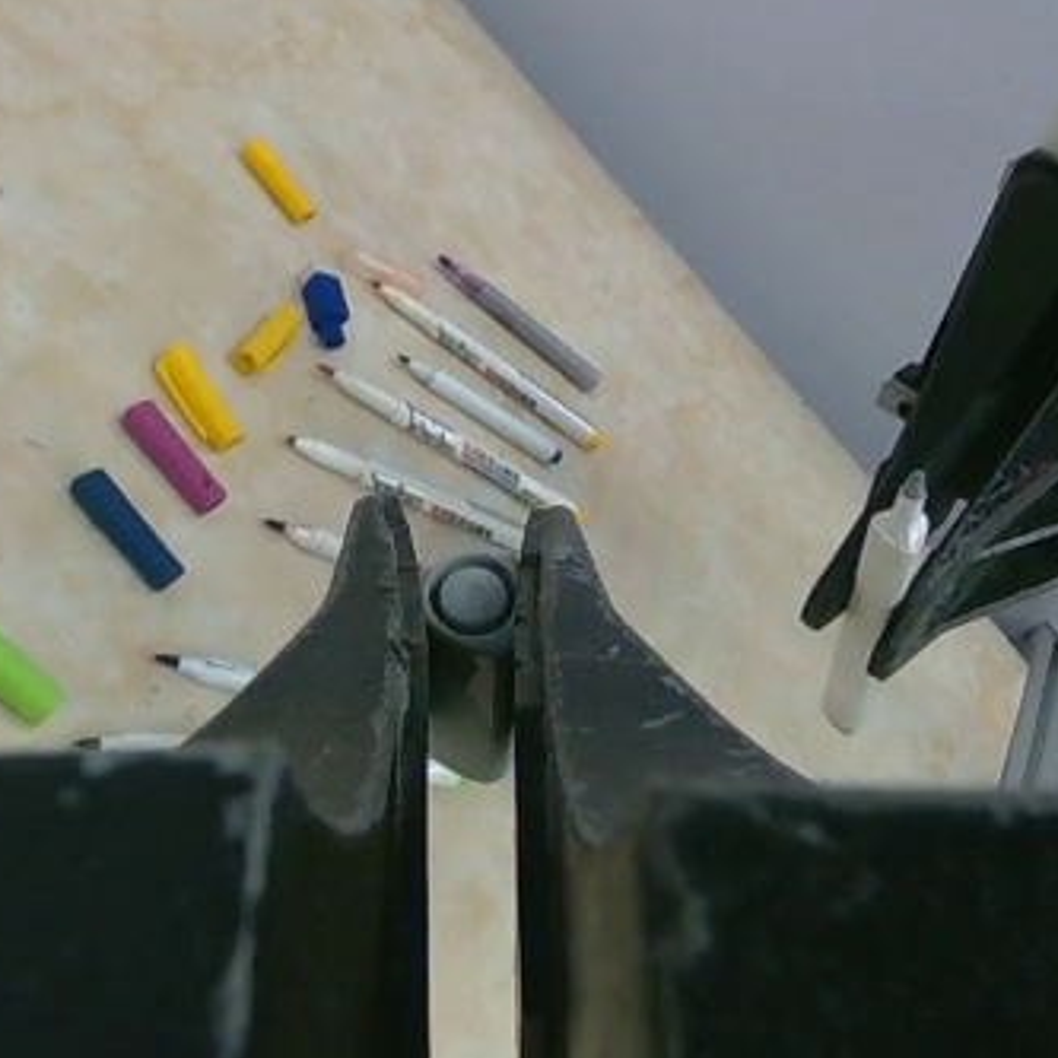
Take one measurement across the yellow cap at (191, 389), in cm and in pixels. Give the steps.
True size: about 4.1 cm
Edge pixels: (165, 349), (227, 445)
Size in pixels = sqrt((227 - 165)^2 + (445 - 349)^2) = 114 px
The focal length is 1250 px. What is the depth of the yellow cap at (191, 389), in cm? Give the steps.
Depth = focal length * true size / size in pixels = 1250 * 4.1 / 114 = 45.0 cm
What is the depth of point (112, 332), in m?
0.433
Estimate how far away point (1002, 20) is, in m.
0.745
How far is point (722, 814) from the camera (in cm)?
3.4
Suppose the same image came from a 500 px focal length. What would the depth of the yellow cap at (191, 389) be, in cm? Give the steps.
Depth = focal length * true size / size in pixels = 500 * 4.1 / 114 = 18.0 cm
